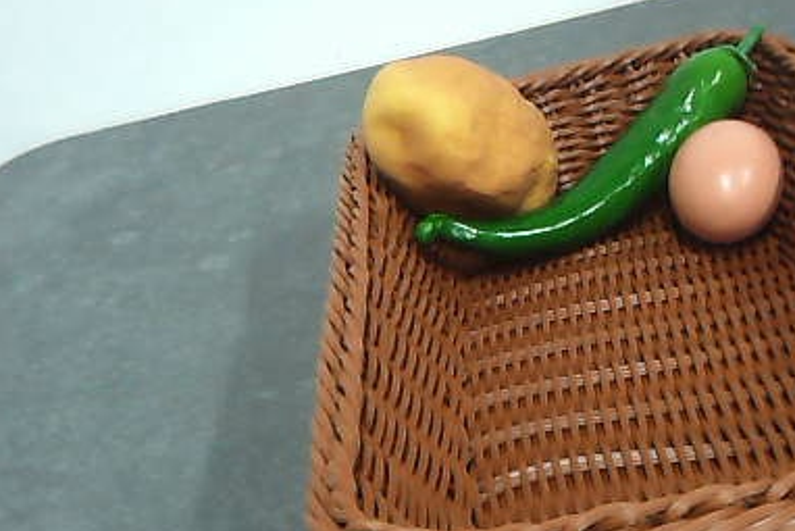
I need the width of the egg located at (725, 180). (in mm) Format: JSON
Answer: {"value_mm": 41}
